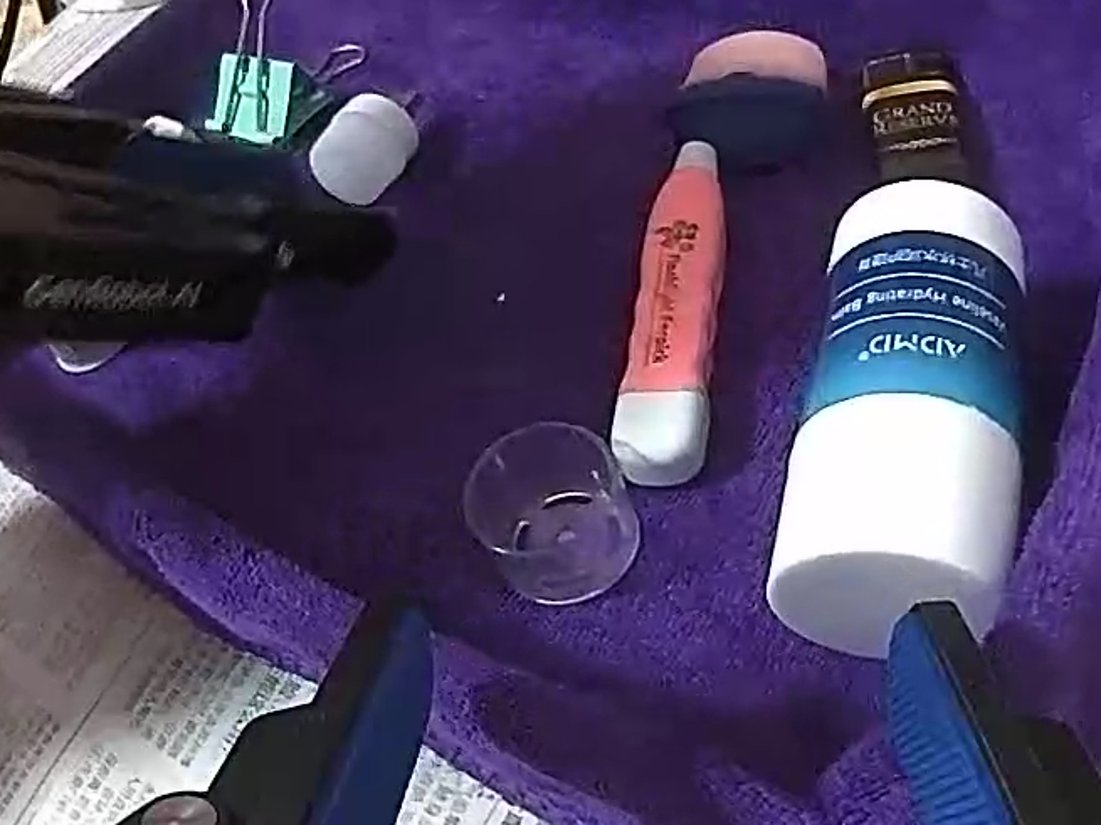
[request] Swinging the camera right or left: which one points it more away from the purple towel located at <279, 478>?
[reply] Right.
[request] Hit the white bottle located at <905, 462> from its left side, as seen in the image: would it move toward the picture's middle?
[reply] No.
